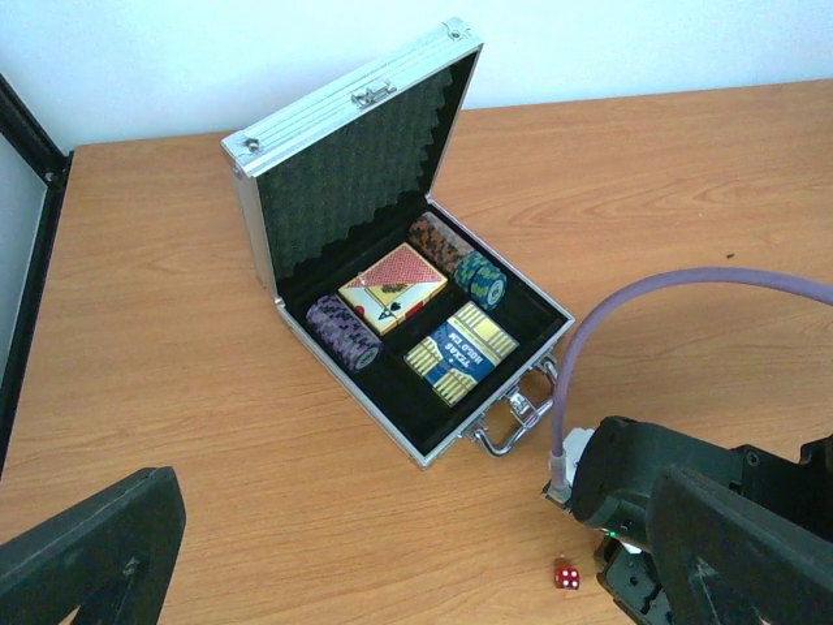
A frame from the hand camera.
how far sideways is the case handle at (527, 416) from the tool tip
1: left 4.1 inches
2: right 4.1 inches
2: right 4.1 inches
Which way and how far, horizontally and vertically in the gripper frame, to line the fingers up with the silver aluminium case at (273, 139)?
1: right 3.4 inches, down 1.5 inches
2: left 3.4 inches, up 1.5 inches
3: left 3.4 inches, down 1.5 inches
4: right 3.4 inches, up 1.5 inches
2: left 3.4 inches, up 1.5 inches
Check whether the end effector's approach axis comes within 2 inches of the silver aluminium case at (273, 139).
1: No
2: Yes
1: No
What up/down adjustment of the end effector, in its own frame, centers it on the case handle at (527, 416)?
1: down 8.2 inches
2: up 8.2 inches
1: down 8.2 inches
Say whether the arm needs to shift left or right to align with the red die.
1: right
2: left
1: right
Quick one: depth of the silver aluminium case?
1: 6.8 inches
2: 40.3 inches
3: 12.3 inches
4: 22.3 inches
3: 12.3 inches
